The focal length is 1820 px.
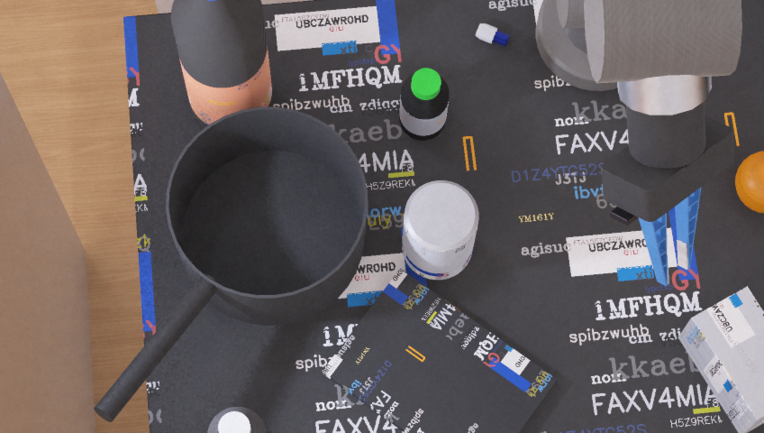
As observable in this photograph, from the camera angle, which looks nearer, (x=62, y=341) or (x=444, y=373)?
(x=444, y=373)

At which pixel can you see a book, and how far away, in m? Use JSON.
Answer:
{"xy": [436, 366], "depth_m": 1.854}

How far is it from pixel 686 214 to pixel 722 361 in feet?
0.83

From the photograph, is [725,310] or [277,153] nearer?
[725,310]

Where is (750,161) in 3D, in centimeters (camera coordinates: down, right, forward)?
(-5.7, 38.3, 188.6)

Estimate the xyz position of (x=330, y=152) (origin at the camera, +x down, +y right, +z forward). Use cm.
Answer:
(-6.6, -5.3, 187.5)

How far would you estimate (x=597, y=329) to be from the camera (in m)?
1.88

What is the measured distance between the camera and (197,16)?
1.69m

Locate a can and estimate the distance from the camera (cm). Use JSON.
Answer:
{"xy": [439, 229], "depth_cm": 179.6}

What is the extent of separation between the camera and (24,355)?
2102 millimetres

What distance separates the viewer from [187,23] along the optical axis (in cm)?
170.3

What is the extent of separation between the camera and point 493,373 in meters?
1.85

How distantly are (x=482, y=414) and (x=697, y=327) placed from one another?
0.765ft

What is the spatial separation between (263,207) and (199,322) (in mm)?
139

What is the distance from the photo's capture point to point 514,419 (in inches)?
72.38

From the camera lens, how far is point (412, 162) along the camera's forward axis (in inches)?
76.15

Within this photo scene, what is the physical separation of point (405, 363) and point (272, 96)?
1.051 feet

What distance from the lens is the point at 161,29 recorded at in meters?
1.98
